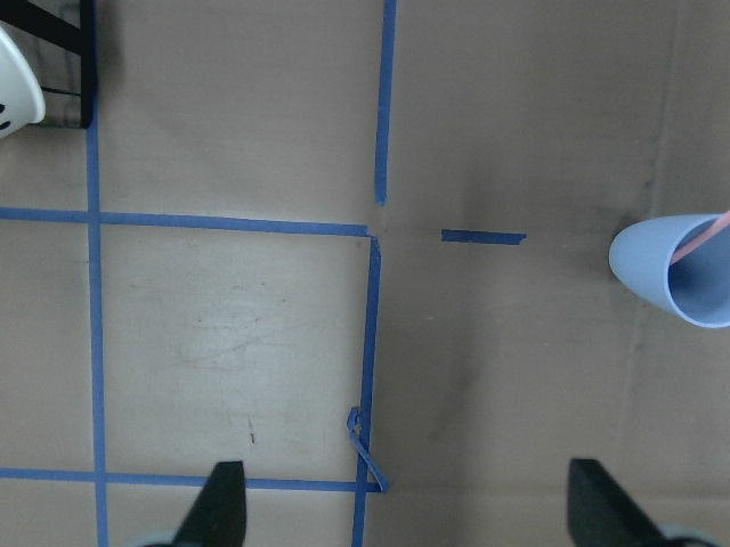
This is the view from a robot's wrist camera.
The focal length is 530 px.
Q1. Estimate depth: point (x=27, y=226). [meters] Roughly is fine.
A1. The distance between the lens and point (x=27, y=226) is 0.44 meters.

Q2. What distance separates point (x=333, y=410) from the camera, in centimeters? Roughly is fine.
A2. The distance from the camera to point (x=333, y=410) is 48 centimeters.

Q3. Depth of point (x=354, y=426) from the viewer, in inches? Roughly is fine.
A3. The estimated depth of point (x=354, y=426) from the camera is 19 inches.

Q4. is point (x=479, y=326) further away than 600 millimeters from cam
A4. no

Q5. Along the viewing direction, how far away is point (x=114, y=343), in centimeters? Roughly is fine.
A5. Point (x=114, y=343) is at a depth of 46 centimeters.

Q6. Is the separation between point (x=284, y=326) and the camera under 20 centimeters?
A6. no

